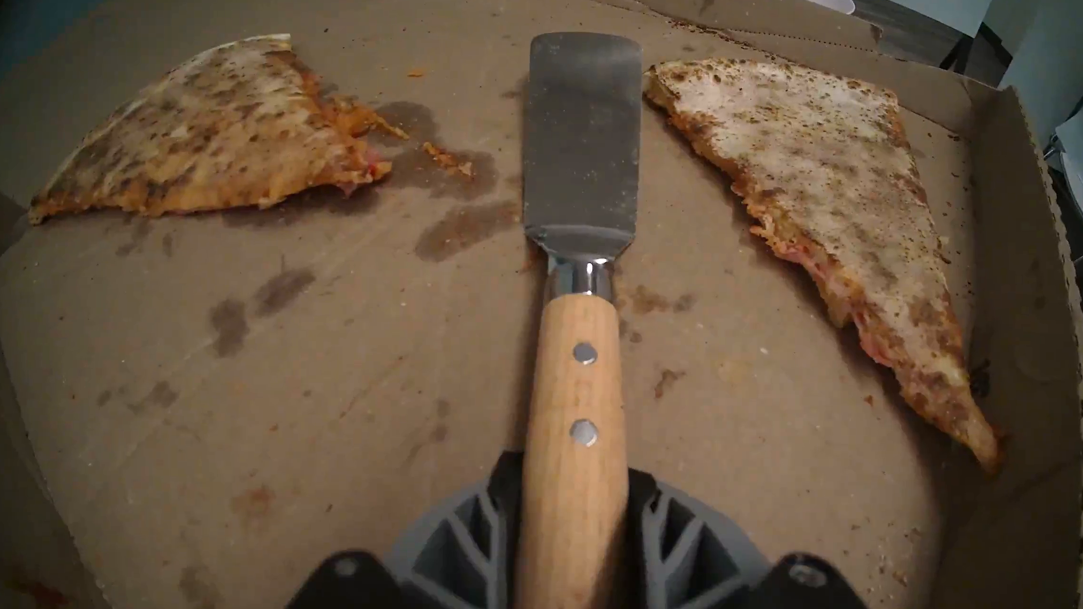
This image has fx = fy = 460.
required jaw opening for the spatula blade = 4.2 centimetres
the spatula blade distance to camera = 16.3 centimetres
